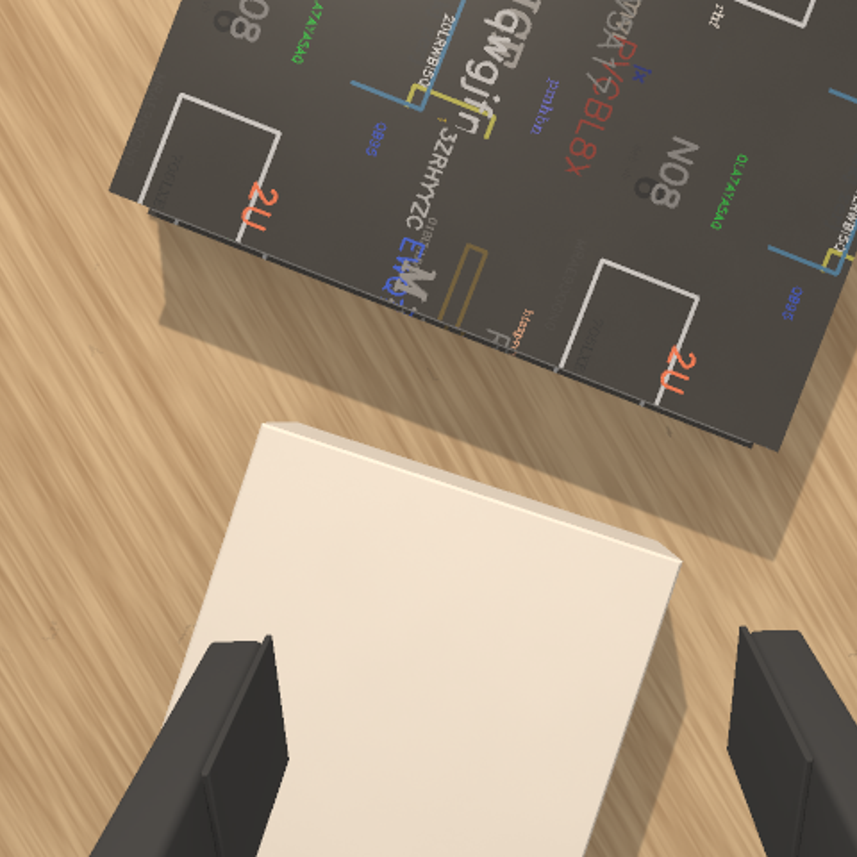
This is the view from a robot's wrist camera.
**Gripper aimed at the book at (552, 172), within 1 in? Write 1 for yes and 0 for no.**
0

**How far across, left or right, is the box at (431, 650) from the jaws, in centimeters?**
Roughly 2.0 cm to the left.

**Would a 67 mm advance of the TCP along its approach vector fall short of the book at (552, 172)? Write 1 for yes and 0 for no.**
1

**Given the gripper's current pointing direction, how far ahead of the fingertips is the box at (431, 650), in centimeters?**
Something like 8.7 cm.

